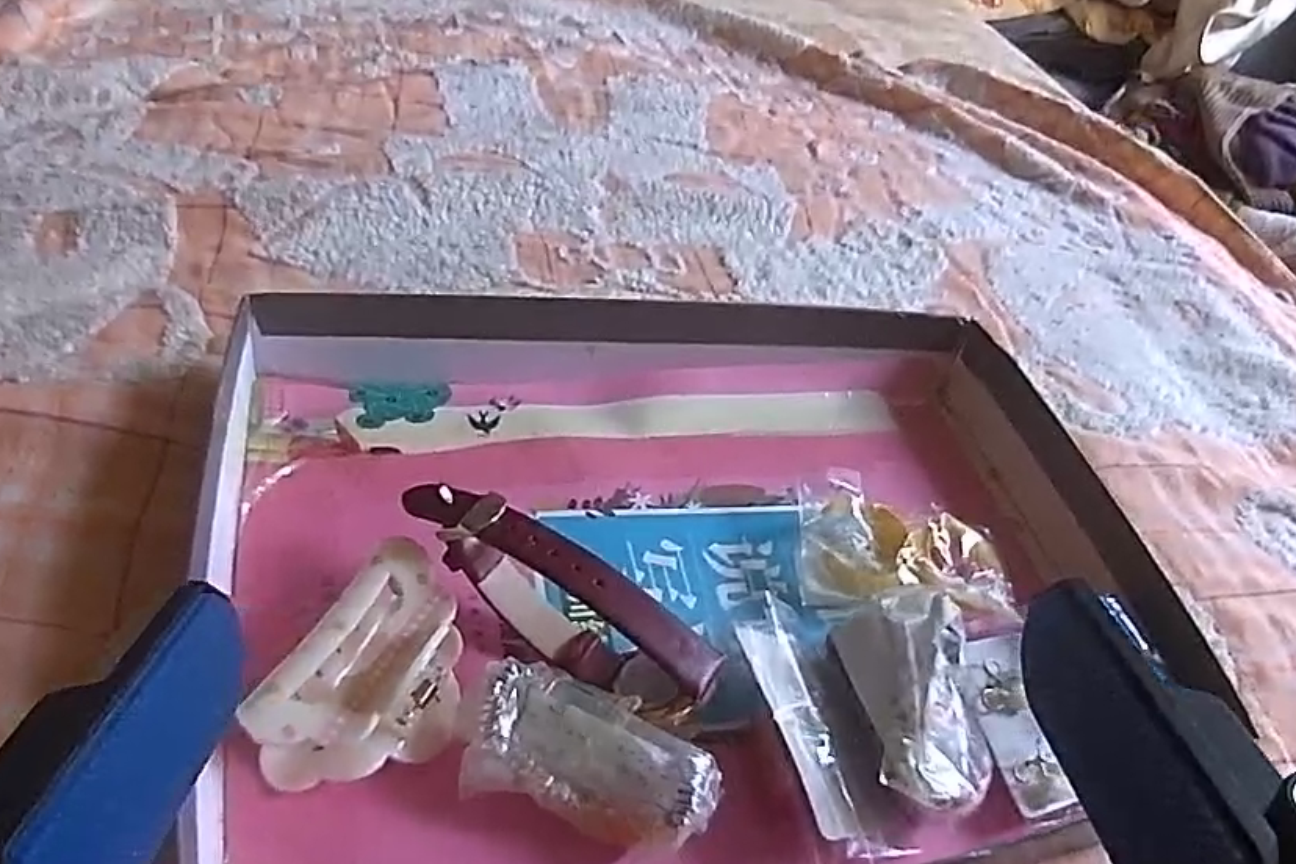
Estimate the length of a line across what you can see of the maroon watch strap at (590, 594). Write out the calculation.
True size ≈ 10.0 cm
Edges: (406, 492), (721, 666)
Apparent size = √((721 − 406)² + (666 − 492)²) = 360 px
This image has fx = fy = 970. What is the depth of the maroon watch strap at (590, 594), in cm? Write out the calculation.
Depth = focal length × true size ÷ apparent size = 970 × 10.0 ÷ 360 = 26.9 cm
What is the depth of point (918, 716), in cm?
23.9
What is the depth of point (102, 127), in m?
0.47
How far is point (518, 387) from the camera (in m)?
0.36
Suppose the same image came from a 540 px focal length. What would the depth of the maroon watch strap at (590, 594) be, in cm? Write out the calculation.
Depth = focal length × true size ÷ apparent size = 540 × 10.0 ÷ 360 = 15.0 cm
